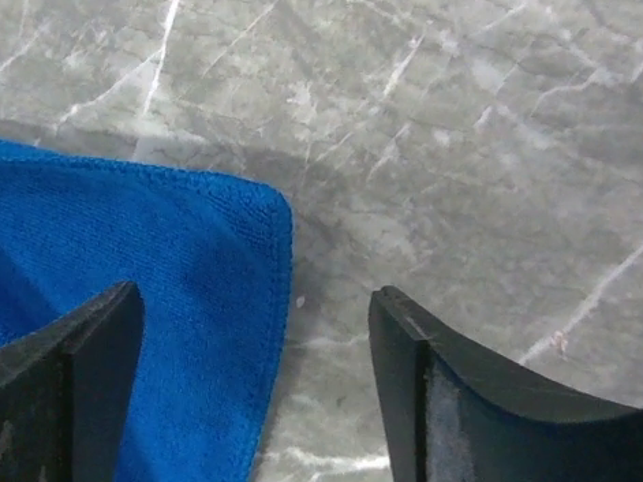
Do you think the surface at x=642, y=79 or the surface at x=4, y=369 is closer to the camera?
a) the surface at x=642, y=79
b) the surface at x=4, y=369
b)
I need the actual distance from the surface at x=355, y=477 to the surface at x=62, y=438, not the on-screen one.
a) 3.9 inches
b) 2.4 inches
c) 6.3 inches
a)
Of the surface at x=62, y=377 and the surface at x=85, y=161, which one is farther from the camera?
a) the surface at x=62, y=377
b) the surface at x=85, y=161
b)
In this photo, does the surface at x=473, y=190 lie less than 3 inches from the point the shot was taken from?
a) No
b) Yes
a)
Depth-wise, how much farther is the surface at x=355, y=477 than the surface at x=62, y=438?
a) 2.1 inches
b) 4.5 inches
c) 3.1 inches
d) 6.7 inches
c)
